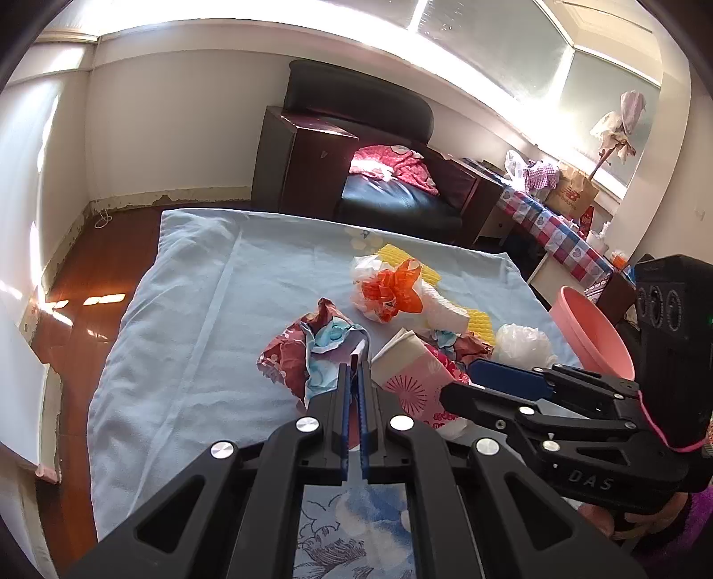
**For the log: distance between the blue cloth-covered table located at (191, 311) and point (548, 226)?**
169.1 centimetres

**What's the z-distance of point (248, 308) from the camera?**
21.8 centimetres

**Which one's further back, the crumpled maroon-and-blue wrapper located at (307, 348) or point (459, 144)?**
point (459, 144)

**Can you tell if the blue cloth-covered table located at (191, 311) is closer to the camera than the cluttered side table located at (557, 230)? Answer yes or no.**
yes

